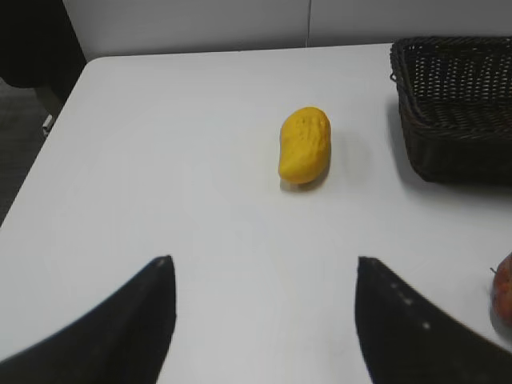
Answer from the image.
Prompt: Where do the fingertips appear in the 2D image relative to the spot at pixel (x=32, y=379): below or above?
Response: In the 2D image, the fingertips are above the spot at pixel (x=32, y=379).

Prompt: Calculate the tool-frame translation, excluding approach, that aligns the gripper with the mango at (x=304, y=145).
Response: Move the gripper 1.9 inches right and 1.7 inches down.

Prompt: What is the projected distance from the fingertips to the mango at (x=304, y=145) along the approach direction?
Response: Close to 12.9 inches.

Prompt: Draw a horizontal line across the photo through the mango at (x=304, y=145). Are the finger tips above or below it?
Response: In the photo, the finger tips are below the mango at (x=304, y=145).

